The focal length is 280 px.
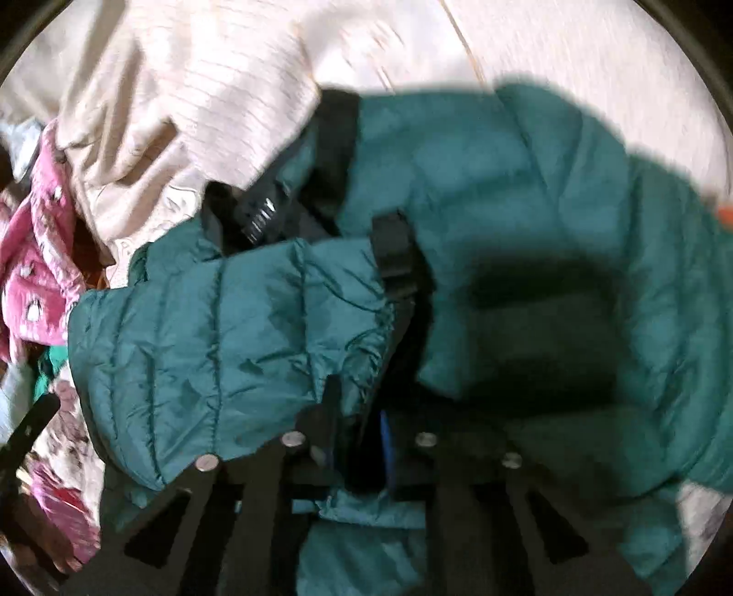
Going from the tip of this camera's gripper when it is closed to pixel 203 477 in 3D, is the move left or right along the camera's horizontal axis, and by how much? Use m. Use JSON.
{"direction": "left", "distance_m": 0.042}

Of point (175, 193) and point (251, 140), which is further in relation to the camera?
point (175, 193)

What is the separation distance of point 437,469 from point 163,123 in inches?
15.98

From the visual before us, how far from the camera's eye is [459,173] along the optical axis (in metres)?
0.116

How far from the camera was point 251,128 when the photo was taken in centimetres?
18.1

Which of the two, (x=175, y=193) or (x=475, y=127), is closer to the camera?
(x=475, y=127)

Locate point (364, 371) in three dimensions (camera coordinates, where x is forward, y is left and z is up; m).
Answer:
(0.119, -0.004, -0.025)

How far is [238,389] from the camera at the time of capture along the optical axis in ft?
0.442

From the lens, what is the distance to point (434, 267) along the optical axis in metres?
0.122

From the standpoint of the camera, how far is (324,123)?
0.476 feet

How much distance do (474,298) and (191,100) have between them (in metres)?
0.285

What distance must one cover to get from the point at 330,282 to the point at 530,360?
101mm

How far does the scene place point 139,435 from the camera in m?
0.139

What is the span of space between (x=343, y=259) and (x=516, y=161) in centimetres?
10.2

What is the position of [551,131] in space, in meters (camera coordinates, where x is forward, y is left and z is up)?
(0.091, -0.097, 0.090)

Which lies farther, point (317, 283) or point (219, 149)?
point (219, 149)

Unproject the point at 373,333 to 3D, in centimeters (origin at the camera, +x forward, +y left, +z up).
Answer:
(12.6, -0.8, -0.9)

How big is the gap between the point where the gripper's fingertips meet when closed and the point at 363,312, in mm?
37

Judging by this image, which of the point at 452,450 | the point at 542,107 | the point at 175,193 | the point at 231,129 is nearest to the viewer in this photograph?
the point at 452,450

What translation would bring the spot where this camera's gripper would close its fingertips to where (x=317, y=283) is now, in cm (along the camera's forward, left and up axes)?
(1.8, 2.1, 5.2)

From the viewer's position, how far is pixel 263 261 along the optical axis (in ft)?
0.515

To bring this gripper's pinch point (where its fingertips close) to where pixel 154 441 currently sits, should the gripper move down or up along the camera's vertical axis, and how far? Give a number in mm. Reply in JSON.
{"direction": "down", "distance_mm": 50}

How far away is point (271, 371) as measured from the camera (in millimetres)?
134

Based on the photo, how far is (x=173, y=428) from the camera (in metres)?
0.137

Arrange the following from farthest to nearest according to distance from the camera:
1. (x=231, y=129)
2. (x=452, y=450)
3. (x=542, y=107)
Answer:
(x=231, y=129)
(x=542, y=107)
(x=452, y=450)

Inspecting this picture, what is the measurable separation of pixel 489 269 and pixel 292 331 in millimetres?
98

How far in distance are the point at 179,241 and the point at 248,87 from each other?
151 mm
